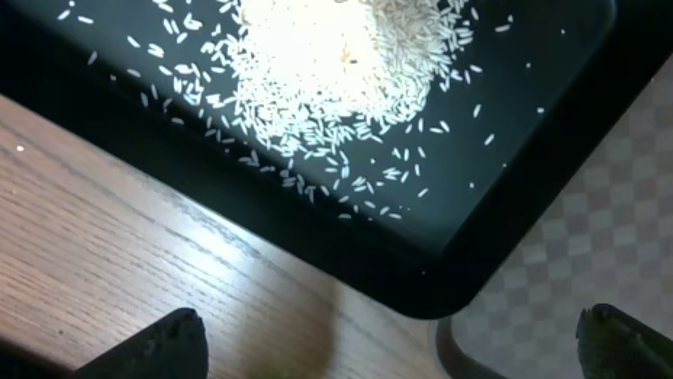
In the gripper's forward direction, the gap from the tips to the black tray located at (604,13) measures 6.2 inches.
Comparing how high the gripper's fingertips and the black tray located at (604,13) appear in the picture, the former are lower.
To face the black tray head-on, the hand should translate 4.0 inches right and 1.5 inches up.
